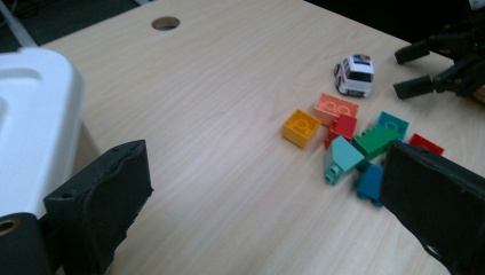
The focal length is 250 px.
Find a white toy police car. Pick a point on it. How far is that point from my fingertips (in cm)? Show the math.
Where the fingertips would meet: at (263, 154), depth ~ 11.4 cm
White toy police car: at (354, 70), depth ~ 31.1 cm
Forward = object depth - fingertip depth = 31.1 - 11.4 = 19.7 cm
Right of the fingertips ~ 13.1 cm
Down from the fingertips ~ -9.2 cm
Straight-line distance = sqrt(forward**2 + right**2 + down**2) = sqrt(19.7**2 + 13.1**2 + (-9.2)**2) = 25.4 cm
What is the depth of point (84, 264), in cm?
6.1
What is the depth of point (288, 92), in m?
0.339
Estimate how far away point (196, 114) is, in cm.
31.0
